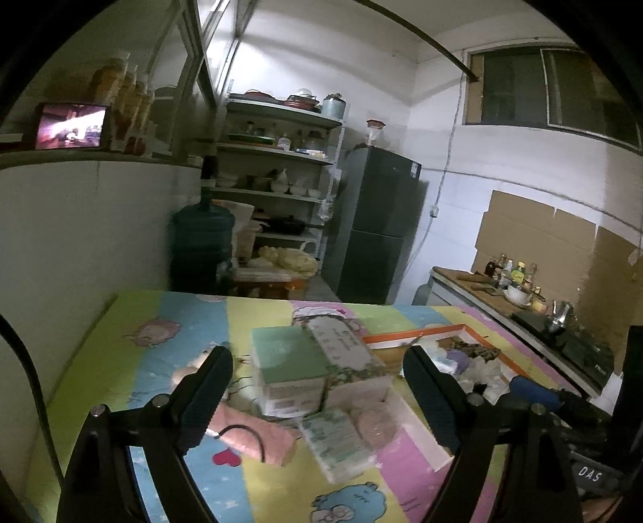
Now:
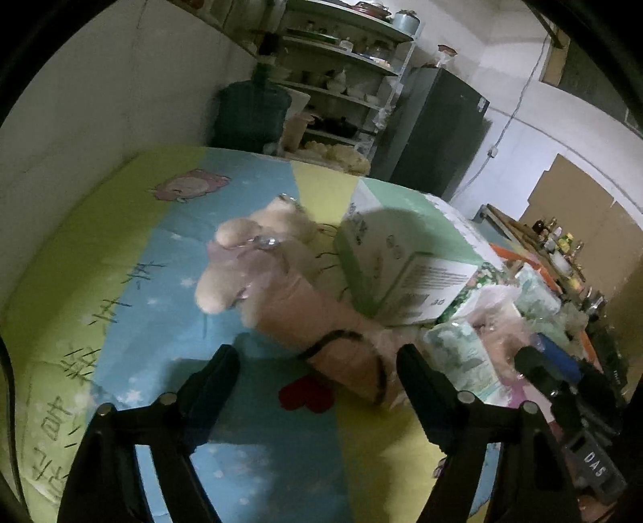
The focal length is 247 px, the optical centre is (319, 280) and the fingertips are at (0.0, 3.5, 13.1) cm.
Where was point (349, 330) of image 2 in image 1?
[240, 424]
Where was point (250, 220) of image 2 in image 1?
[191, 364]
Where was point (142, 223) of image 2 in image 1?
[128, 364]
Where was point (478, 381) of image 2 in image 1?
[337, 447]
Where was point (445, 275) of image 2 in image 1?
[297, 388]
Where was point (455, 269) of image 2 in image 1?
[304, 383]
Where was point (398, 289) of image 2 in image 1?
[269, 401]
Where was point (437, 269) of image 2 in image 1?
[287, 387]
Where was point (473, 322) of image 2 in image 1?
[344, 408]
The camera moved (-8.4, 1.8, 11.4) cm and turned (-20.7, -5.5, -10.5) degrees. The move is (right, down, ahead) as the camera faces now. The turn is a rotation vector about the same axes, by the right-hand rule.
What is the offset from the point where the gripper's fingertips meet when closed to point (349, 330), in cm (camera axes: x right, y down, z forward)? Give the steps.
In image 1: (240, 424)
Lens distortion: too large to triangulate
Estimated depth ~ 11.6 cm
Right of the camera = (x - centre x) * depth / focal length = (349 - 319) * 11.6 / 247 = 1.4 cm
Down from the camera = (y - centre y) * depth / focal length = (330 - 280) * 11.6 / 247 = 2.3 cm
Offset = (right, down, depth) - fingertips = (1.4, 2.3, 11.6) - (0.0, 3.5, 13.1) = (1.4, -1.2, -1.5) cm
Would the fingertips close on that exact spot? maybe
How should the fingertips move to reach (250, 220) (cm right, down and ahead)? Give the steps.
In image 1: (191, 364)
Lens distortion: too large to triangulate
Estimated depth ~ 15.3 cm
Right of the camera ~ -4.5 cm
Down from the camera ~ -3.9 cm
Offset = (right, down, depth) - fingertips = (-4.5, -3.9, 15.3) - (0.0, 3.5, 13.1) = (-4.5, -7.4, 2.2) cm
Would the fingertips close on that exact spot? no
